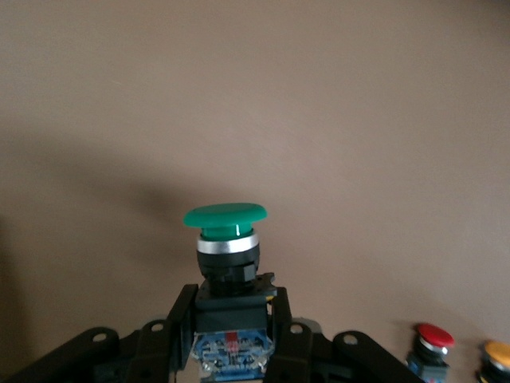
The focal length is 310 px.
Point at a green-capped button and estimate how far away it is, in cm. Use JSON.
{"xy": [225, 221], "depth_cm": 13.7}
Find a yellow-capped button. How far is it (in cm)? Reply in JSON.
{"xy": [498, 351], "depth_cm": 38.5}
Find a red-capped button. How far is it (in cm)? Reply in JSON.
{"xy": [434, 335], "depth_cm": 36.6}
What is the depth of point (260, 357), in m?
0.137
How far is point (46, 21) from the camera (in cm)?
30.6
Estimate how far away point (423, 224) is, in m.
0.374
